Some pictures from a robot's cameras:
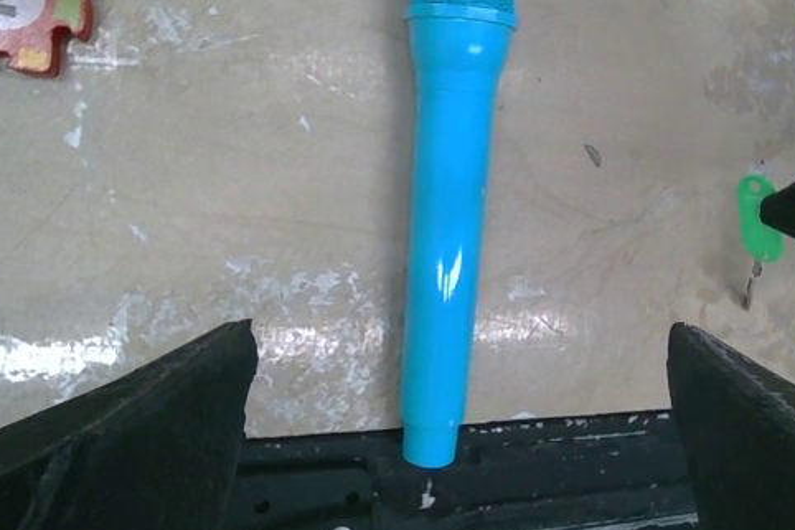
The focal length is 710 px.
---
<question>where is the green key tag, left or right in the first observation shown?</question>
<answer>Right.</answer>
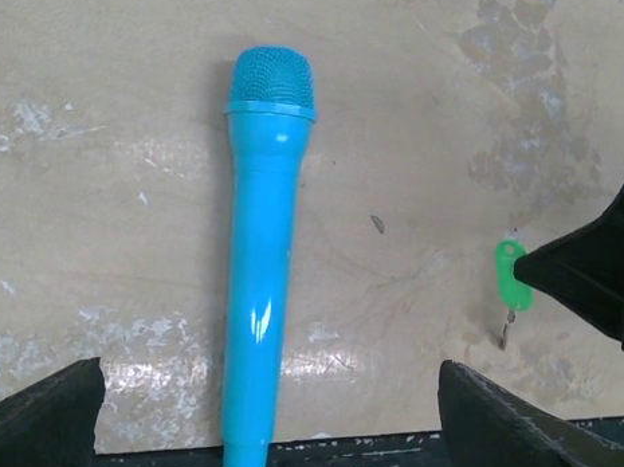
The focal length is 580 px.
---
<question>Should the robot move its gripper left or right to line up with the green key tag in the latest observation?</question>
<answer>Right.</answer>
